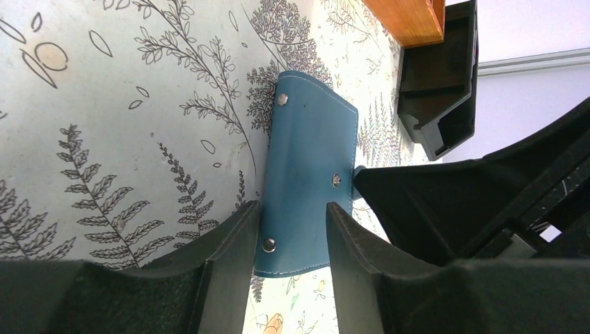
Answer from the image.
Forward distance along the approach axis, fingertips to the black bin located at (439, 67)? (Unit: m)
0.235 m

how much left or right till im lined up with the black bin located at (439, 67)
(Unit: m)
0.169 m right

